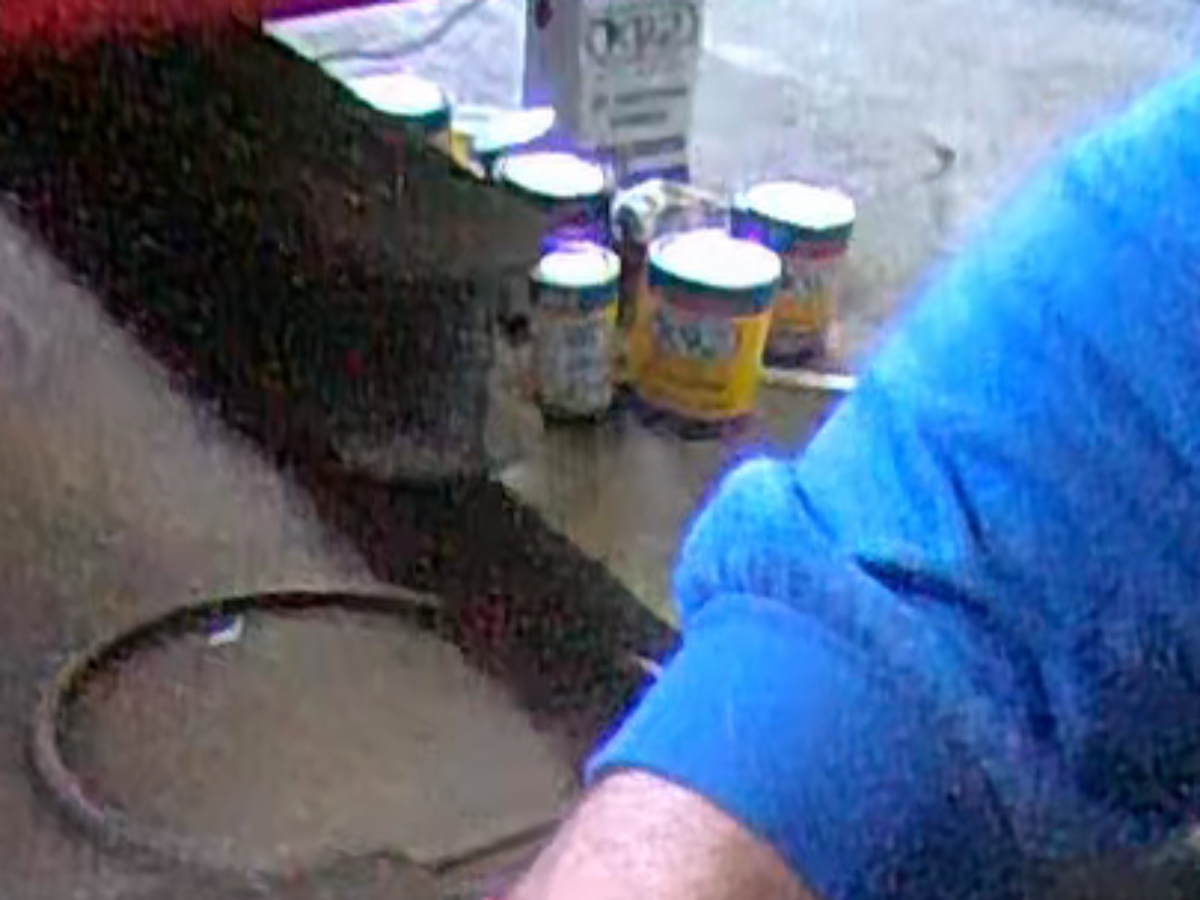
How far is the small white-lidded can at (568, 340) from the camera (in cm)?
153.8
